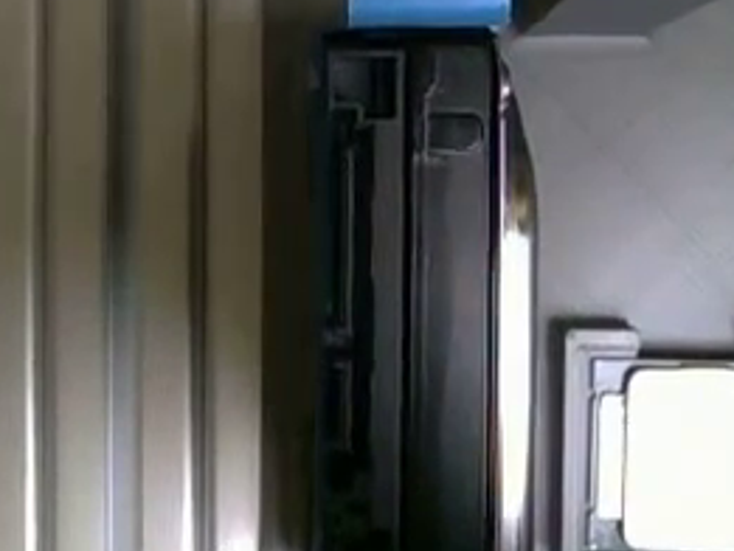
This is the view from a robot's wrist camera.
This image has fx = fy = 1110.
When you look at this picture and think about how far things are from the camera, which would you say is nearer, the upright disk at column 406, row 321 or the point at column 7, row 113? the upright disk at column 406, row 321
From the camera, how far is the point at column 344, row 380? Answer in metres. about 0.119 m
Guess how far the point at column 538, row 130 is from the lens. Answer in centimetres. about 25.9 cm
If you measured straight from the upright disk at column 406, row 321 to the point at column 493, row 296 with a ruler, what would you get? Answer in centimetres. about 0.9 cm
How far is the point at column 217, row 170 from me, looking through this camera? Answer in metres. about 0.267 m
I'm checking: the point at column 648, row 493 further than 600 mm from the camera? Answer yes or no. no
